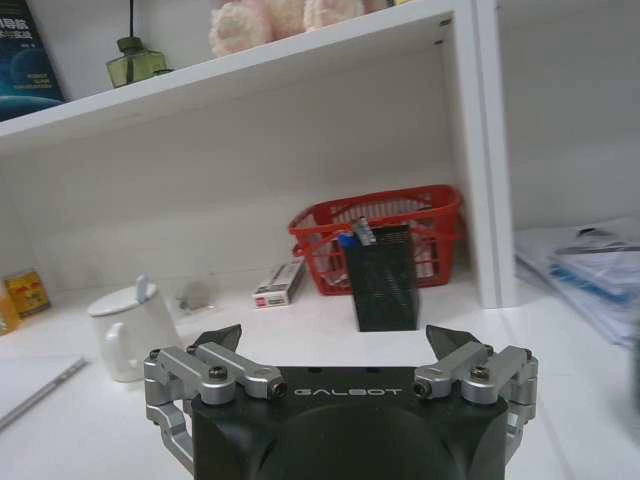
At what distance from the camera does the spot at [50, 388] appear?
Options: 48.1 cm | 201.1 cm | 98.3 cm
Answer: 48.1 cm
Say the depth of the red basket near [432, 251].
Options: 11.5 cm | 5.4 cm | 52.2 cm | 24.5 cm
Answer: 52.2 cm
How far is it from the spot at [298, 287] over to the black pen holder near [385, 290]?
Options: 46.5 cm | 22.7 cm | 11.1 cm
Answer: 22.7 cm
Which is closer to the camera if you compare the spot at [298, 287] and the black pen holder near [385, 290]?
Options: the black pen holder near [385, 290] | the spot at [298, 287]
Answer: the black pen holder near [385, 290]
